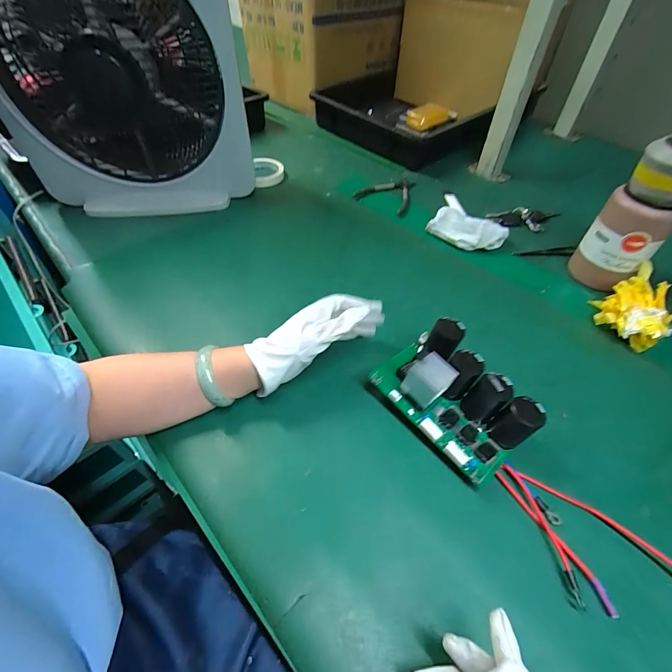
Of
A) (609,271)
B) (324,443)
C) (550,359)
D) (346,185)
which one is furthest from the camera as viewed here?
(346,185)

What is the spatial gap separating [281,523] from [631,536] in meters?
0.325

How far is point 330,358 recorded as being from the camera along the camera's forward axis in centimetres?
45.6

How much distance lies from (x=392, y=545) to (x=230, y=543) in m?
0.147

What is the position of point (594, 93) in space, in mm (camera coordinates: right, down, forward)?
(613, -575, 846)

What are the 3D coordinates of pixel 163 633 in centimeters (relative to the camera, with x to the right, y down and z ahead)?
(-15.5, 26.8, 32.1)

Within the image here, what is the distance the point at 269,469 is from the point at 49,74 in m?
0.657

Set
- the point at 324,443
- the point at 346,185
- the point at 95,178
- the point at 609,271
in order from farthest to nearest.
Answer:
the point at 346,185 > the point at 95,178 > the point at 609,271 > the point at 324,443

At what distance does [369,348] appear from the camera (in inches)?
18.57

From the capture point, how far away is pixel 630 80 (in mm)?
831

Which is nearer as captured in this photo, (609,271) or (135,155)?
(609,271)

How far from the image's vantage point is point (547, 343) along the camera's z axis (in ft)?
1.570

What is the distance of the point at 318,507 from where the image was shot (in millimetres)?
343

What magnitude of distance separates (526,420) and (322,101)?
0.837m

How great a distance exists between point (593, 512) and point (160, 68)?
77.5 centimetres

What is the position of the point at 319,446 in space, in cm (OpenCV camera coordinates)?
(-1.8, 11.7, 38.0)

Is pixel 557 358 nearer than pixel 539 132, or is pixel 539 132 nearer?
pixel 557 358

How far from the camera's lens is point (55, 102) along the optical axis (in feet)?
1.839

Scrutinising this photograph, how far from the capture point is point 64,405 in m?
0.308

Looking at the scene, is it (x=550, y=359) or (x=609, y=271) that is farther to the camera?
(x=609, y=271)

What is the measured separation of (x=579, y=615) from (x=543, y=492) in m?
0.097

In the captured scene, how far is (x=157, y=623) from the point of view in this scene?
32.5 centimetres

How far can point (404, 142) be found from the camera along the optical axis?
0.779 m
